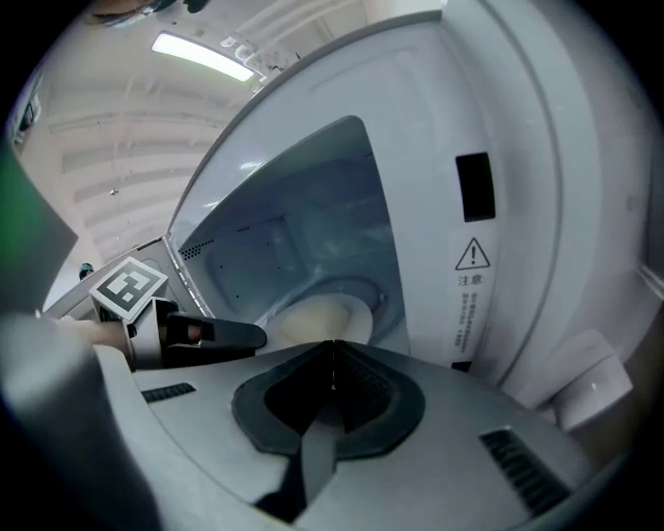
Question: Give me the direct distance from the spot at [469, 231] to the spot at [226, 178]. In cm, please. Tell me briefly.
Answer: About 12.4 cm apart.

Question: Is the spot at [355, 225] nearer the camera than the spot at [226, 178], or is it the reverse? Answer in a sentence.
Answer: It's the spot at [226, 178].

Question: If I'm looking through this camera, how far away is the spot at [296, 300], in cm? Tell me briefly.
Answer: Roughly 31.1 cm from the viewpoint.

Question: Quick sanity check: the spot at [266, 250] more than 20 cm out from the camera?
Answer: Yes.

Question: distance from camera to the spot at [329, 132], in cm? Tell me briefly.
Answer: Approximately 5.2 cm.

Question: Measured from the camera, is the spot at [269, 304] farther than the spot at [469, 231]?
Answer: Yes.

